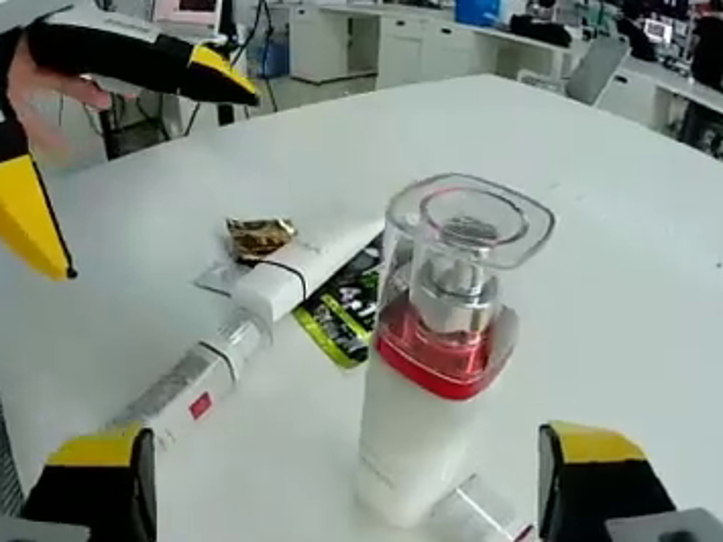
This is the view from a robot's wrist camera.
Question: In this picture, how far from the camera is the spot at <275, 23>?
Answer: It's about 361.2 cm away.

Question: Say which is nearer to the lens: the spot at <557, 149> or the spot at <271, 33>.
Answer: I'd say the spot at <557, 149>.

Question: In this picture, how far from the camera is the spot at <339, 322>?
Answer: Estimated at 30.0 cm.

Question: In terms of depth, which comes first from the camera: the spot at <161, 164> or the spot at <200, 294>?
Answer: It looks like the spot at <200, 294> is nearer.

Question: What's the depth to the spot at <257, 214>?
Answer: Roughly 41.6 cm.

